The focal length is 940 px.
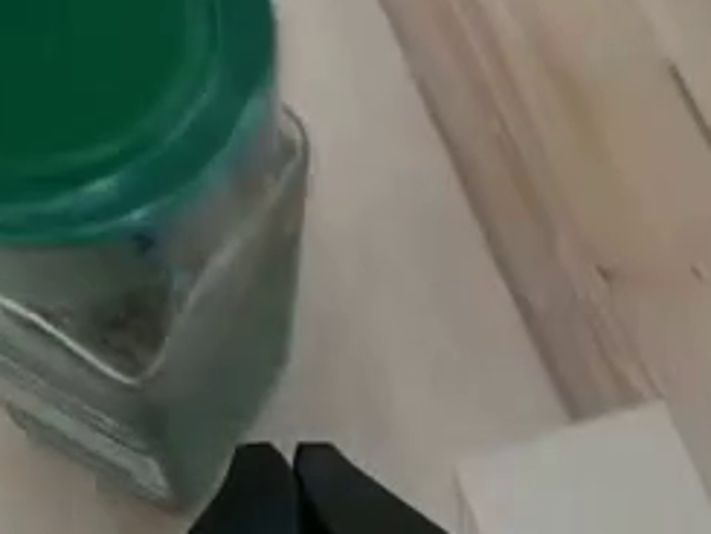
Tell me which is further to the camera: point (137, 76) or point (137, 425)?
point (137, 425)

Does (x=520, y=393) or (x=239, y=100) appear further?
(x=520, y=393)

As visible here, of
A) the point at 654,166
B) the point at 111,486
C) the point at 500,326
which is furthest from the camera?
the point at 654,166

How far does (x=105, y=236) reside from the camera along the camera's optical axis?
8.5cm

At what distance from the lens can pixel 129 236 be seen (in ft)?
0.282

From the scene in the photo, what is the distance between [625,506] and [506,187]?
0.071 metres

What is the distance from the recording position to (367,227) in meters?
0.207

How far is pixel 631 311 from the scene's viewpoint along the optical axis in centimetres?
20.4

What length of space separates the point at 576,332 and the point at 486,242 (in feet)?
0.086

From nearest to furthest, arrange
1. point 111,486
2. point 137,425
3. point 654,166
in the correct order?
point 137,425 < point 111,486 < point 654,166

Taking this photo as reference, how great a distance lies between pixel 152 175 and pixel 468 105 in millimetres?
147

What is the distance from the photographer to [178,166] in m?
0.086

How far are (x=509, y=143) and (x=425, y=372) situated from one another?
58 millimetres

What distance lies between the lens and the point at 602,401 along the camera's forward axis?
0.639ft

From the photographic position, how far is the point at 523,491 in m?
0.185

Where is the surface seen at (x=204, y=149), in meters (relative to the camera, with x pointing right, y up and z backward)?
(-0.014, 0.011, -0.088)

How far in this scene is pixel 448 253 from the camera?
0.677 feet

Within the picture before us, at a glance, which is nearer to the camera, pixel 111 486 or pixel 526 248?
pixel 111 486

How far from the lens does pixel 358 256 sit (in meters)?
0.204

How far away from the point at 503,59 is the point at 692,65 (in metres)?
0.043

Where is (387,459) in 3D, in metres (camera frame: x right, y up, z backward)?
(0.006, -0.038, -0.185)

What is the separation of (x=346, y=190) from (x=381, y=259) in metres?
0.018

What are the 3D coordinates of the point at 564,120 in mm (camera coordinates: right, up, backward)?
(45, 32, -224)
